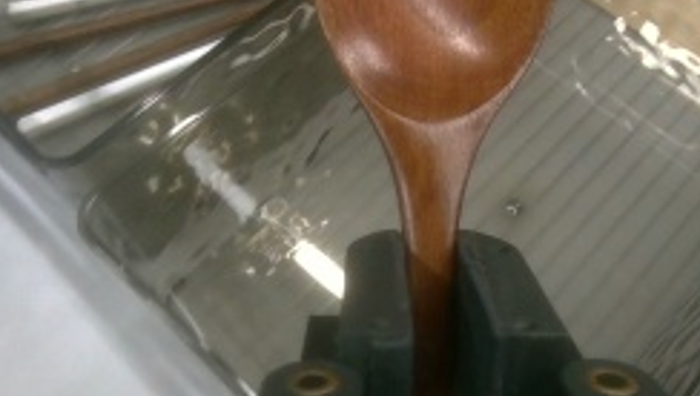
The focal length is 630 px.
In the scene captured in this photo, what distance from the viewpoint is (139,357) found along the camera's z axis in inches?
9.14

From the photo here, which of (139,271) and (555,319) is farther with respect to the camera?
(139,271)

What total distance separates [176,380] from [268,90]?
4.34 inches

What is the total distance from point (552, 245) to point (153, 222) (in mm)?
154

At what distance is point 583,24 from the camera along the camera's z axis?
0.305m

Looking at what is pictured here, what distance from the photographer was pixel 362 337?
73 mm

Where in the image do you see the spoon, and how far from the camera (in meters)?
(431, 24), 0.080 meters

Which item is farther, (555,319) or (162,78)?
(162,78)

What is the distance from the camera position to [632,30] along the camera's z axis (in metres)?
0.303

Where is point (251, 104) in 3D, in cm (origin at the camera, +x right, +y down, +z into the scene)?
(-3.3, -3.0, 21.0)

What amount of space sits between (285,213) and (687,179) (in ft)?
0.570

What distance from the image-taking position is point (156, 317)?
0.239 metres

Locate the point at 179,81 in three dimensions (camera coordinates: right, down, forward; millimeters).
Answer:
(-53, -36, 197)

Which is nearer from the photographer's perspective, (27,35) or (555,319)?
(555,319)

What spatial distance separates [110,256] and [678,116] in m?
0.247

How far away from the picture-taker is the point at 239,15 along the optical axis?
30.3 cm

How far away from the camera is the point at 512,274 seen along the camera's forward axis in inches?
3.41

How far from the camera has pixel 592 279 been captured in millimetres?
245
